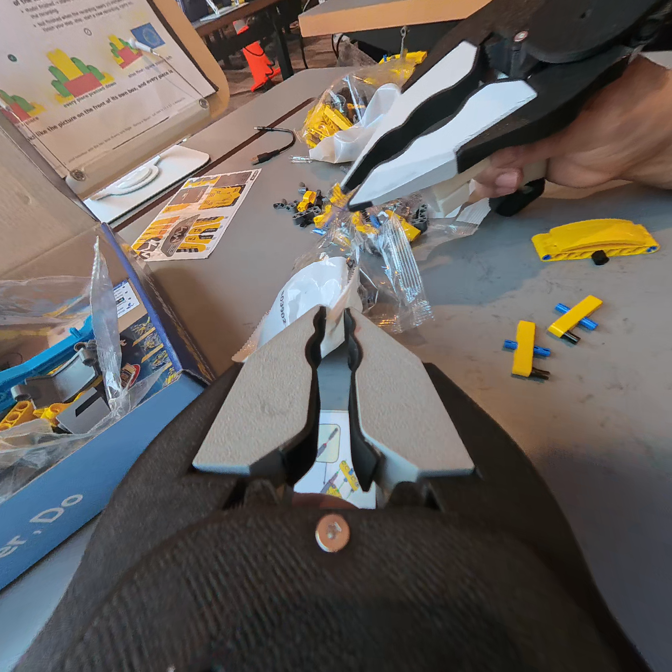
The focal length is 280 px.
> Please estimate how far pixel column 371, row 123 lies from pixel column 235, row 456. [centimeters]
40.8 centimeters
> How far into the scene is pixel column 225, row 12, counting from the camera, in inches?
53.3 inches
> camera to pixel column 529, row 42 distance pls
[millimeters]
136 millimeters
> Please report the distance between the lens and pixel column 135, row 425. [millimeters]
150 millimeters
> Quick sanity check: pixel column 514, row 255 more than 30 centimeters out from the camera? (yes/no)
no
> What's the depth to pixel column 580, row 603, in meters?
0.045 meters
